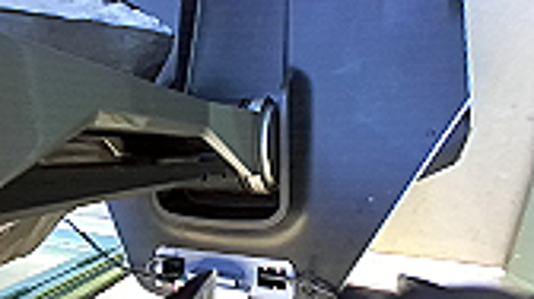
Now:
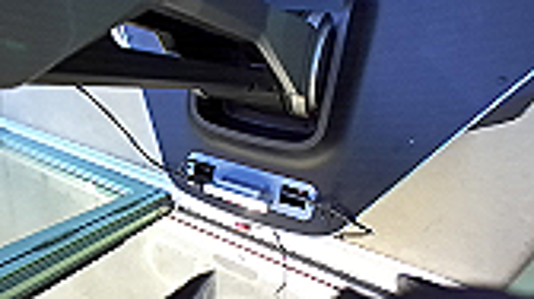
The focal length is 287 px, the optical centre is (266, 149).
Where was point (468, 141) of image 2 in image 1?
[426, 186]
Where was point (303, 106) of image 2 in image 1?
[262, 184]
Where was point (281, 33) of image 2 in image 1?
[226, 125]
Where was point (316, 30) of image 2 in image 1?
[259, 113]
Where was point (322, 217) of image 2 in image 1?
[305, 295]
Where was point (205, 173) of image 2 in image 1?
[175, 268]
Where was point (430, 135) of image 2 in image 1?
[386, 191]
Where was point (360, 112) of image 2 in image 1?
[318, 180]
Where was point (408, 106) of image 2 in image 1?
[359, 168]
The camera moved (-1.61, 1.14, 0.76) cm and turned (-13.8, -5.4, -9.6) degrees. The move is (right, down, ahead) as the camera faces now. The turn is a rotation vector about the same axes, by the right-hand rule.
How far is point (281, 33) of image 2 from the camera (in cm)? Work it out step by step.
Same point in image 1: (226, 125)
Lens distortion: small
With the camera's turn undone = (226, 125) rotated by (13.8, 5.4, 9.6) degrees = (263, 49)
Shift in x = 263 - 281 = -18 px
Pixels from centre = 263 - 266 = -3 px
Depth = (focal length × move right - pixels from centre × move ahead) / shift = (287 × (-1.61) - (-3) × 0.76) / (-18) = (-462.07 - (-2.28)) / (-18) = -459.79 / (-18) = 25.5 cm
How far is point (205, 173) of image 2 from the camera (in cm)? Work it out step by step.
Same point in image 1: (175, 268)
Lens distortion: small
With the camera's turn undone = (175, 268) rotated by (13.8, 5.4, 9.6) degrees = (197, 178)
Shift in x = 197 - 205 = -8 px, too small to triangulate
Estimated depth ≈ 48.1 cm
